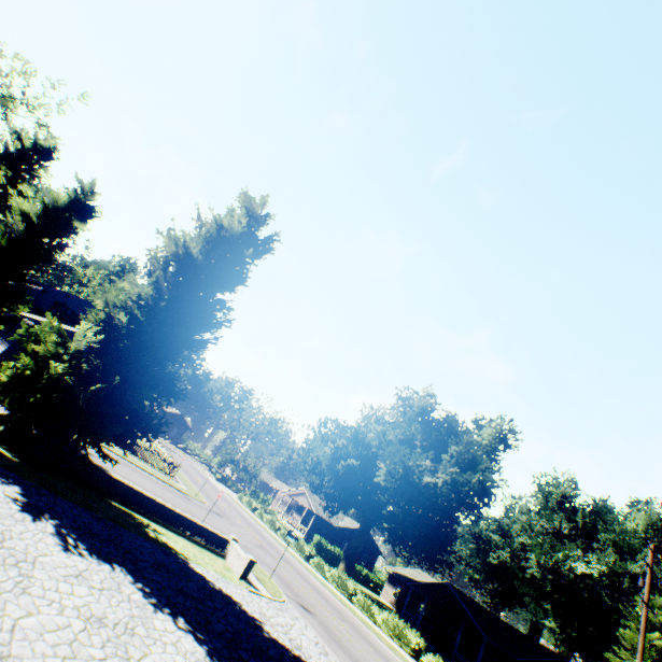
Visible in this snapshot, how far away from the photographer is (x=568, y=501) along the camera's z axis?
46.2 metres

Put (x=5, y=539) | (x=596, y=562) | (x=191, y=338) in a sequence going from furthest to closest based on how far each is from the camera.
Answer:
(x=596, y=562) > (x=191, y=338) > (x=5, y=539)

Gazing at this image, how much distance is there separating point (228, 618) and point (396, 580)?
45346 mm

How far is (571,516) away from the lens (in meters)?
44.0

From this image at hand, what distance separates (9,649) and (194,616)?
233 inches

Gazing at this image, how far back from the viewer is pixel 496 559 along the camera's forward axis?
4486 centimetres

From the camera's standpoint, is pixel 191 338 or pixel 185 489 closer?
pixel 191 338

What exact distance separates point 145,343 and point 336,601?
2393 cm

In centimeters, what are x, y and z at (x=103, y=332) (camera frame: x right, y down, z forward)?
(-983, 5, 1477)

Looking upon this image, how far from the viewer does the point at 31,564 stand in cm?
766

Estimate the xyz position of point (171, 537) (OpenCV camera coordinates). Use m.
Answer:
(-7.31, 9.47, 15.61)

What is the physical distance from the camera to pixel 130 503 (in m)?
16.0

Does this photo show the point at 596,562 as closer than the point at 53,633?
No

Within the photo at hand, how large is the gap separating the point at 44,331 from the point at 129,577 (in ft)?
30.2

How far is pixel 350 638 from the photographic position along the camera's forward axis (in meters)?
18.3

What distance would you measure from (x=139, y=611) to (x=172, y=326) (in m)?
10.4

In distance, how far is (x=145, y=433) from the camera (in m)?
14.8

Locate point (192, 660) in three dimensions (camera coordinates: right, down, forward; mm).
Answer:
(-3298, 7811, 8060)

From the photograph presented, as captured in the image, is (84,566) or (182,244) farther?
(182,244)

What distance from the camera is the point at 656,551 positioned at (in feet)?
135

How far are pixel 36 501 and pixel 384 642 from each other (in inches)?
906

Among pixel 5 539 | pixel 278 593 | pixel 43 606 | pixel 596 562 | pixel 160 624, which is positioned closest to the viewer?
pixel 43 606

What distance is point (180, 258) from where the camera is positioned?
16.0m
